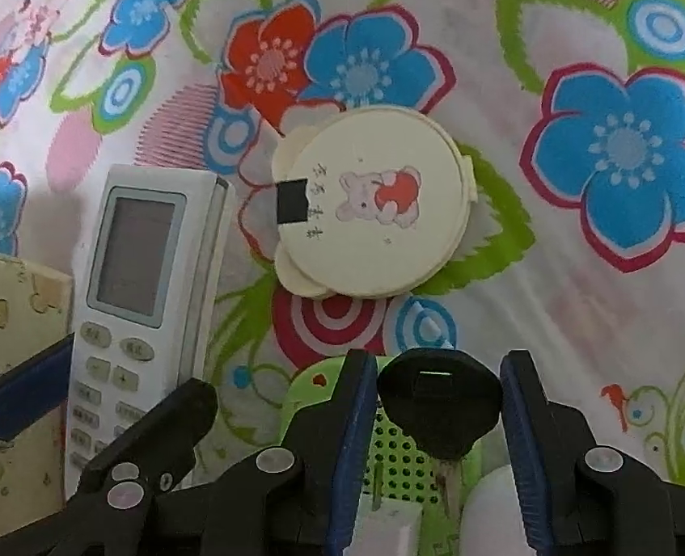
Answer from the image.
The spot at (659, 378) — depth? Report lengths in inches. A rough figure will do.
Depth: 6in.
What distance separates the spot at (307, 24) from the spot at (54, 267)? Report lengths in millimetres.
I get 185mm.
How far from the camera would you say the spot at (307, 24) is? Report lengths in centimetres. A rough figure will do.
It's roughly 21cm from the lens.
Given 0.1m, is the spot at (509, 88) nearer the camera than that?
No.
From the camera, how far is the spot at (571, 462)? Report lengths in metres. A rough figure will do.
Depth: 0.08m.
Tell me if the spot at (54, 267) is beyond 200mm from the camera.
Yes.
